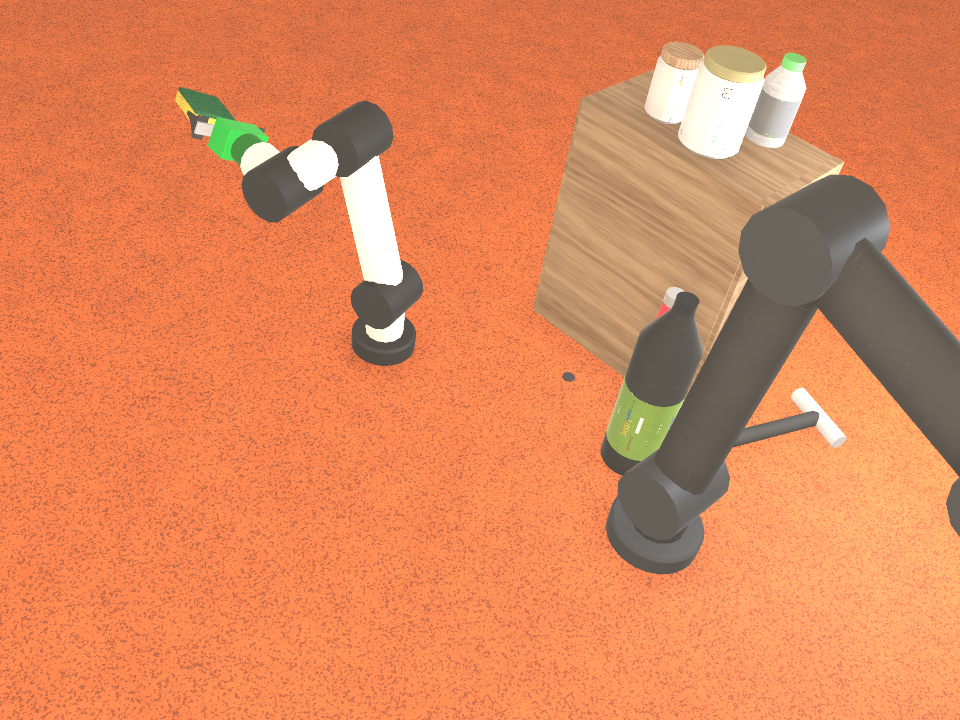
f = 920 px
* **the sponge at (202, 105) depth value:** 1.39 m.
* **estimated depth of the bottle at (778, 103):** 1.27 m.
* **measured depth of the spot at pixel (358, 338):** 1.45 m.
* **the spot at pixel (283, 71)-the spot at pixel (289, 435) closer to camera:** The spot at pixel (289, 435).
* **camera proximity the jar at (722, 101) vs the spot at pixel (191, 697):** The spot at pixel (191, 697).
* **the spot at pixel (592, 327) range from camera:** 1.53 m.
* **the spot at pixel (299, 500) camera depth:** 1.26 m.
